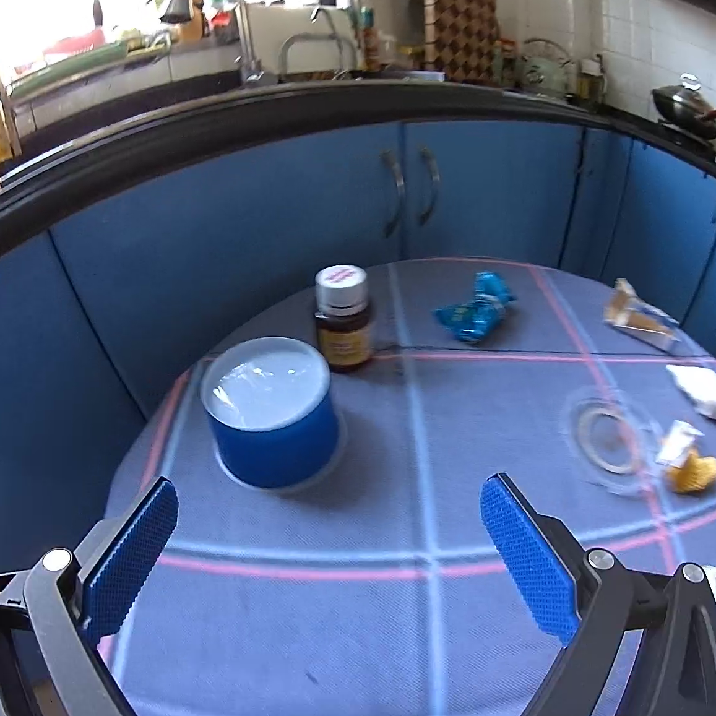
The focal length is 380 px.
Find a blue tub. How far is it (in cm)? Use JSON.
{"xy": [271, 418], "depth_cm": 19.0}
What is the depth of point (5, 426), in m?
0.251
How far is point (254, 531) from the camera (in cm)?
19.9
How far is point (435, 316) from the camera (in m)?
0.298
